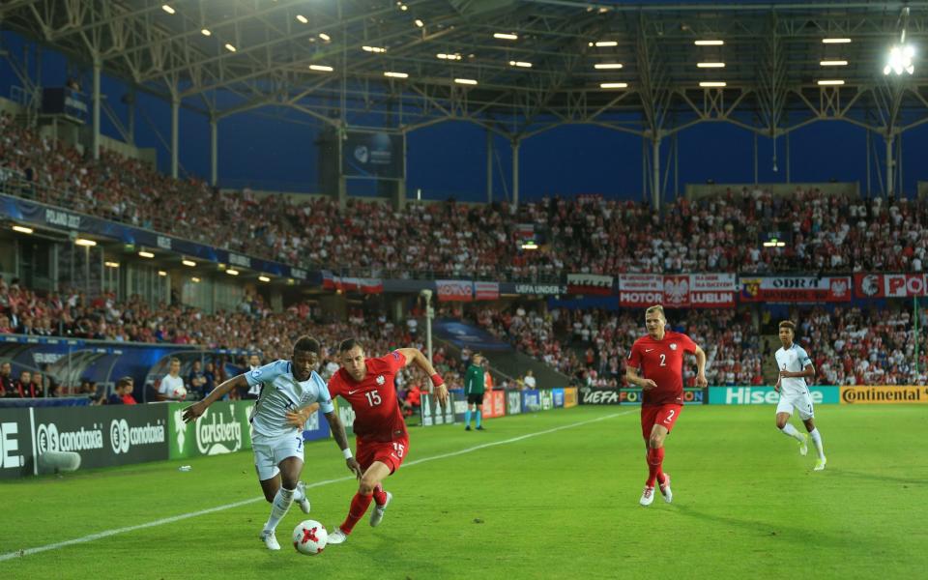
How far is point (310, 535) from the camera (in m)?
9.65
